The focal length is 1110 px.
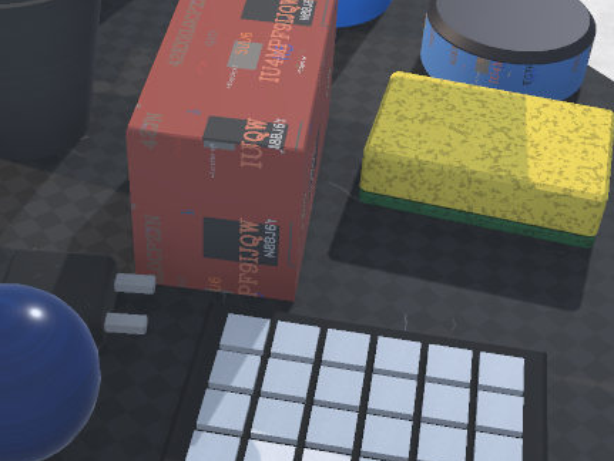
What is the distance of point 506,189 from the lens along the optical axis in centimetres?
47.2

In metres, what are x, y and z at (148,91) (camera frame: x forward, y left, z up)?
(0.419, 0.060, 0.052)

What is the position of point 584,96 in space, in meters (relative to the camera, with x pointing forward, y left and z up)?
(0.571, -0.142, 0.069)

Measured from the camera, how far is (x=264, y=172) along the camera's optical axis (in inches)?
15.97

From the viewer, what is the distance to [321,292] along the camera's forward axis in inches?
17.84

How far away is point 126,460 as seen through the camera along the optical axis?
0.384m

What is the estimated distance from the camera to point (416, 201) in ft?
1.607

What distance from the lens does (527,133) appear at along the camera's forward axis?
19.46 inches

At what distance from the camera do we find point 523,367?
0.405 m

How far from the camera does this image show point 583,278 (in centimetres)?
46.8
